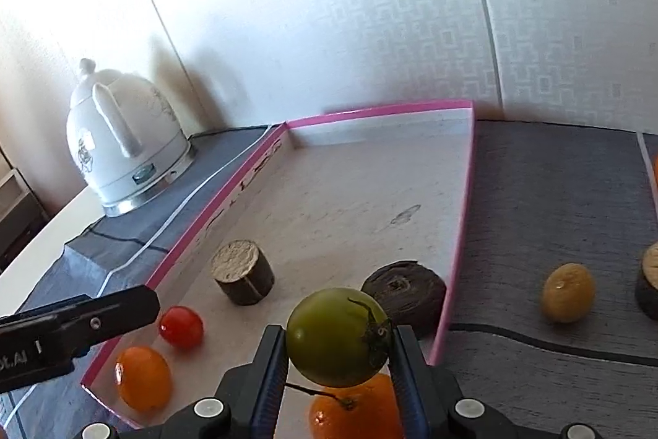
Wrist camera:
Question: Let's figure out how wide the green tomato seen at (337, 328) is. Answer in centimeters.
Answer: Maybe 3 centimeters.

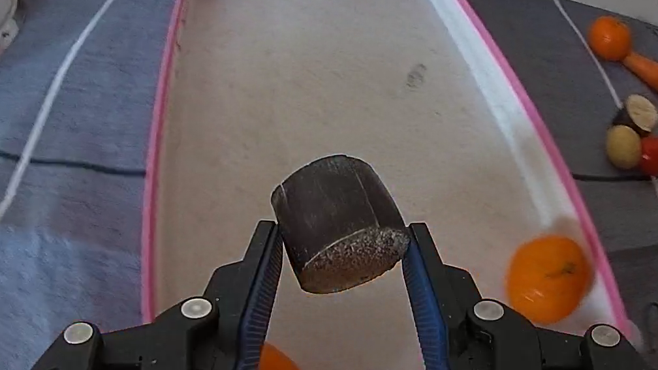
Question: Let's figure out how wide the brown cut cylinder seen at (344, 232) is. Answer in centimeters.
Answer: Maybe 3 centimeters.

